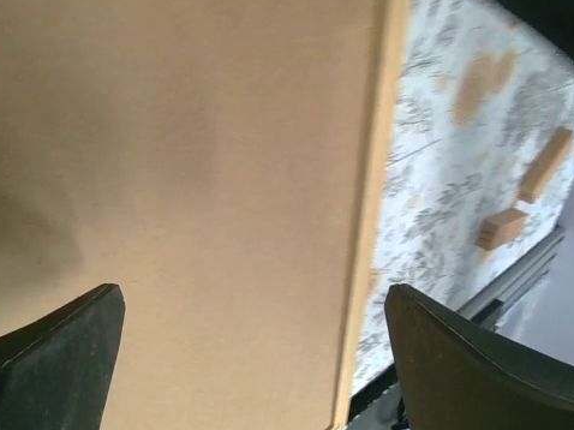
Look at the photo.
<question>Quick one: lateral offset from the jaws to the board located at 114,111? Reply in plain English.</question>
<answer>Centering the tool tip on the board located at 114,111 calls for a sideways translation of 41 millimeters to the left.</answer>
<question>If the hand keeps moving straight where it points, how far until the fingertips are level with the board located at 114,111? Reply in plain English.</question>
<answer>The board located at 114,111 lies ahead of the gripper tips, along the gripper axis, by 38 millimeters.</answer>
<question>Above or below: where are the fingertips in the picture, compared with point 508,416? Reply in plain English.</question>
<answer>In the picture, the fingertips are above point 508,416.</answer>
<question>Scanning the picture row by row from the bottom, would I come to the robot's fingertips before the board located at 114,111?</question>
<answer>Yes.</answer>
